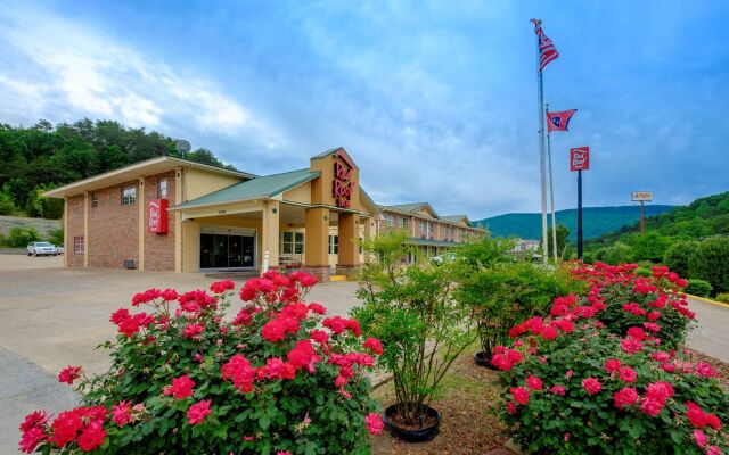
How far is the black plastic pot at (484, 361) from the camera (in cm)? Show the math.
Opposite edges: (473, 361), (496, 368)
True span ≈ 34.6 cm
Apparent span = √((496 - 473)² + (368 - 361)²) = 24 px
Focal length ≈ 330 px
Depth = focal length · true span / apparent span = 330 · 34.6 / 24 = 475.8 cm
